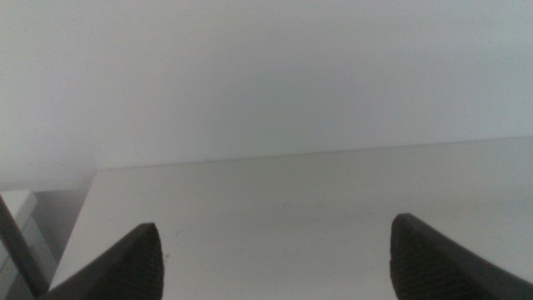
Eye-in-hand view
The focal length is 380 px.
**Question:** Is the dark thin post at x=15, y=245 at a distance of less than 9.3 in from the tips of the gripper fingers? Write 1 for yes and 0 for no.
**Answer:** 0

